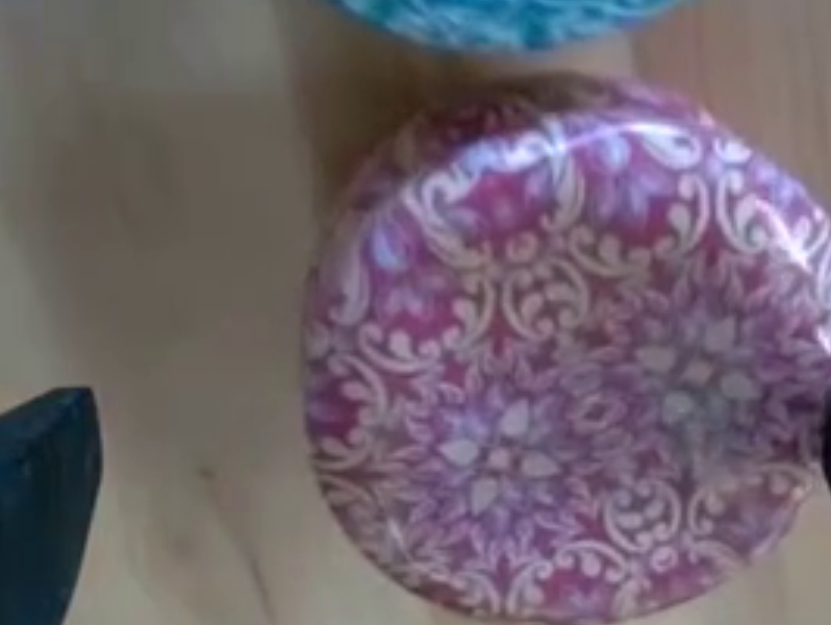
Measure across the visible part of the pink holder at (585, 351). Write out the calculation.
True size: about 6.3 cm
Edges: (457, 609), (686, 102)
Apparent size = sqrt((686 - 457)^2 + (609 - 102)^2) = 556 px
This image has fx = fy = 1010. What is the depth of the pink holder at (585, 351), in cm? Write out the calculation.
Depth = focal length * true size / apparent size = 1010 * 6.3 / 556 = 11.4 cm
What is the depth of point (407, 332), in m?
0.107
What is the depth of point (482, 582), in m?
0.117
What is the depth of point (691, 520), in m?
0.115
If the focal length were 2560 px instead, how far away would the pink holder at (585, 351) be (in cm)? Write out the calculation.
Depth = focal length * true size / apparent size = 2560 * 6.3 / 556 = 29.0 cm
